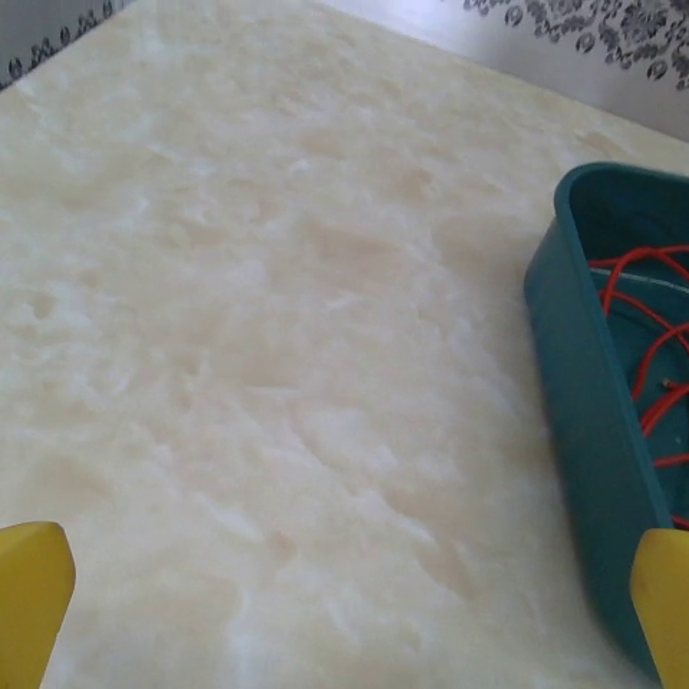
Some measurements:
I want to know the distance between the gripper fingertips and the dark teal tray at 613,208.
27 centimetres

